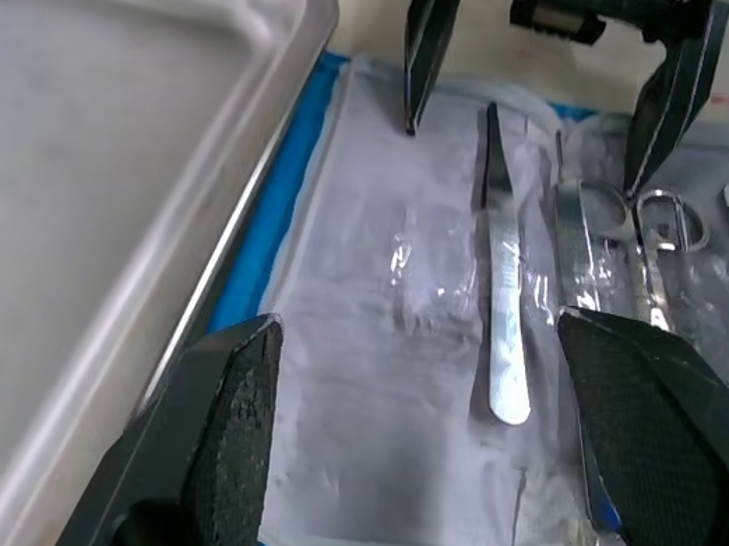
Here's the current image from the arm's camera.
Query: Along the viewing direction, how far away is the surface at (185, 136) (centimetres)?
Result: 17.2 cm, roughly.
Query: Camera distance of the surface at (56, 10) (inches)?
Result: Roughly 7.9 in.
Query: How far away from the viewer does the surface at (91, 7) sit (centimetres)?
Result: Close to 20.4 cm.
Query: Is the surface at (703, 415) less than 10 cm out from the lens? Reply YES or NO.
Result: YES
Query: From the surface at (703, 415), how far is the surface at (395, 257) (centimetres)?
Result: Looks like 9.1 cm.
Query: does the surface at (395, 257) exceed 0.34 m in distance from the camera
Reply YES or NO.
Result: NO
